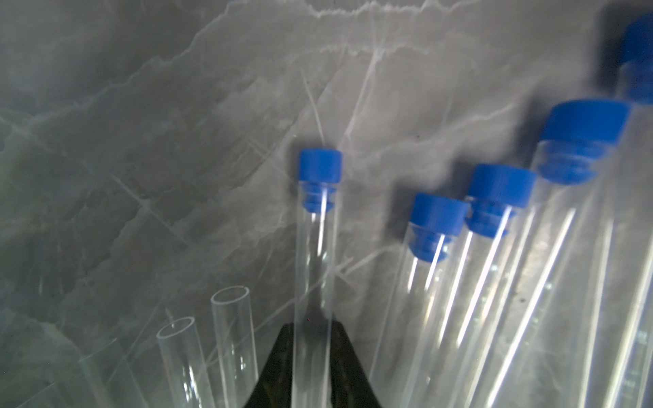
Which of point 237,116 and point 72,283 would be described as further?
point 72,283

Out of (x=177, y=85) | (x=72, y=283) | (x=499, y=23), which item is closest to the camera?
(x=499, y=23)

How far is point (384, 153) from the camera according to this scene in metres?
0.082

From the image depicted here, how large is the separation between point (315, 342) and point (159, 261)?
8.0 centimetres

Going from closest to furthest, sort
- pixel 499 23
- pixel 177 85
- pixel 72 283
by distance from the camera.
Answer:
pixel 499 23
pixel 177 85
pixel 72 283

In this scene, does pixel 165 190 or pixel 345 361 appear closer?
pixel 345 361

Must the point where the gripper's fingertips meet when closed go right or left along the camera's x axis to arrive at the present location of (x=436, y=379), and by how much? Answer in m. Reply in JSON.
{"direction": "right", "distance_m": 0.045}

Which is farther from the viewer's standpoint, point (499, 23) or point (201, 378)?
point (201, 378)

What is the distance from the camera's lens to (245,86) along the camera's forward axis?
0.294 feet

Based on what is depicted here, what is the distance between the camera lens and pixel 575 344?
76mm

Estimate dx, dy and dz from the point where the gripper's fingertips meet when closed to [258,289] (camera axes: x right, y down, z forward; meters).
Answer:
(-0.026, -0.016, 0.003)

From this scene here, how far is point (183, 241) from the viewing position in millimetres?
103

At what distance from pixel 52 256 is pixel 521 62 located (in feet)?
0.728

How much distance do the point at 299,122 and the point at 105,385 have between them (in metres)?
0.168

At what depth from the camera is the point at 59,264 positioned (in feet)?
0.398

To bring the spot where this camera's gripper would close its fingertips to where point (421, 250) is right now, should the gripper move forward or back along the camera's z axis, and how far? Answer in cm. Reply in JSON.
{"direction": "back", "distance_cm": 1.8}

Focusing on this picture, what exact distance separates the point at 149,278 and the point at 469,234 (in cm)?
13.9

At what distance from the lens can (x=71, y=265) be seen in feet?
0.392

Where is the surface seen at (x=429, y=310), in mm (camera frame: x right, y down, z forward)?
(41, 37, 85)

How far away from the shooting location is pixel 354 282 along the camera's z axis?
0.293 ft

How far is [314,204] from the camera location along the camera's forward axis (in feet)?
0.289

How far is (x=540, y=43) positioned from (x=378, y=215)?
69mm

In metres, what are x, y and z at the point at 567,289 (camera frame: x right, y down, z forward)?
(0.082, 0.026, 0.075)

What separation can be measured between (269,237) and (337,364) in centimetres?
4.9

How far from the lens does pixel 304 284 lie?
0.307 ft

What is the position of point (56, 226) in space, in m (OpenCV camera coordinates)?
(-0.137, 0.011, 0.119)

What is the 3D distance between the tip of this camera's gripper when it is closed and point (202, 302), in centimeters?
5.5
